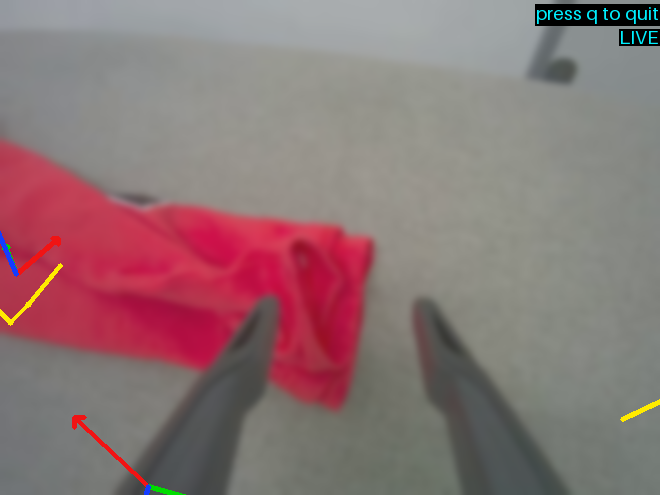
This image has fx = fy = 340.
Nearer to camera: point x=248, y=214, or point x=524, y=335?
point x=524, y=335
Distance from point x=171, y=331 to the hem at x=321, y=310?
roughly 86 mm
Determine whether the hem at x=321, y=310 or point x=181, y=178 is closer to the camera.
the hem at x=321, y=310
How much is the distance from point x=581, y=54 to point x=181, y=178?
roughly 617 mm
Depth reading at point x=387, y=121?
roughly 272 mm
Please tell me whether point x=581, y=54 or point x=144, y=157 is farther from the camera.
point x=581, y=54
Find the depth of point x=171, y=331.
roughly 187 mm
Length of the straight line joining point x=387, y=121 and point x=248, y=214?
roughly 135 mm
